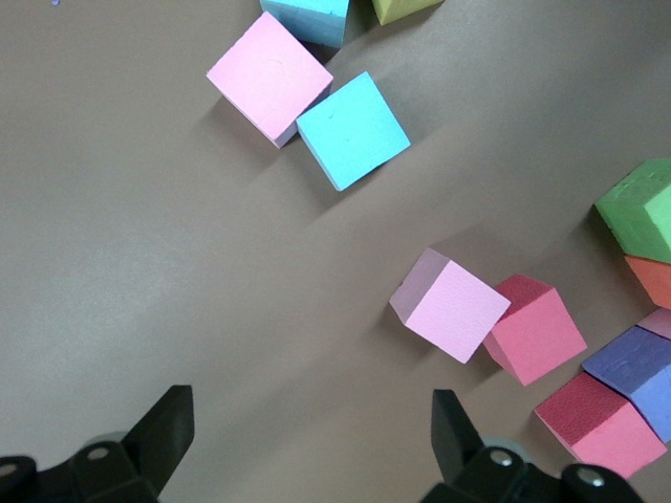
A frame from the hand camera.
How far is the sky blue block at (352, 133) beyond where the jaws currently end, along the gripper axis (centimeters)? About 13.0 centimeters.
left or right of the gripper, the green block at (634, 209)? The answer is right.
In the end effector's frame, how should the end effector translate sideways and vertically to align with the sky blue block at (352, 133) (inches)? The gripper should go 0.8 inches to the right and 5.4 inches up.
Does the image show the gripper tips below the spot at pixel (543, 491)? No.
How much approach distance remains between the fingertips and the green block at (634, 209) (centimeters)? Close to 15.9 centimeters.
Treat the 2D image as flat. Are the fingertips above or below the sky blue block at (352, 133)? The fingertips appear below the sky blue block at (352, 133) in the 2D image.
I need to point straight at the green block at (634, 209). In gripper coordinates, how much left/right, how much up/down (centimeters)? In the tool frame, pointing the fingers straight at the green block at (634, 209) calls for a shift of 24.1 centimeters to the right and 8.5 centimeters up.
